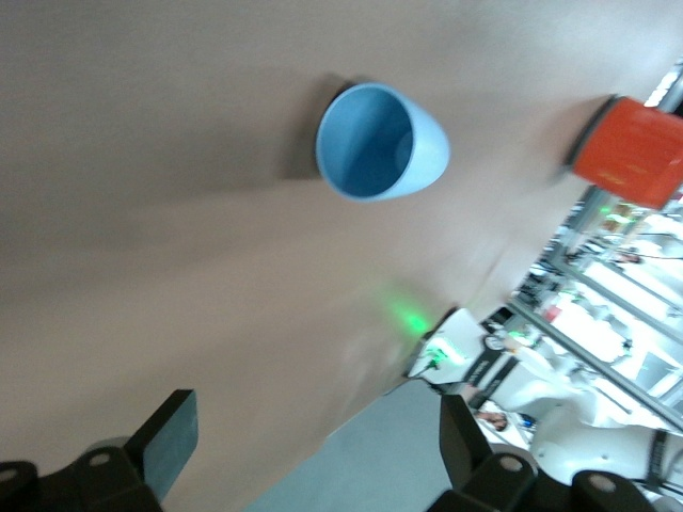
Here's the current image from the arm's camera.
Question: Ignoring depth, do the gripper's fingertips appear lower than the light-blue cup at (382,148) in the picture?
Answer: Yes.

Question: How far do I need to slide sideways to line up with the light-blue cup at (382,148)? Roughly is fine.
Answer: I'd say 4 cm right.

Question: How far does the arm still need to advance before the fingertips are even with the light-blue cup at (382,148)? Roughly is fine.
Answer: About 20 cm, forward only.

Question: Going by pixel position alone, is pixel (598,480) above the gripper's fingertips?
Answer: No.

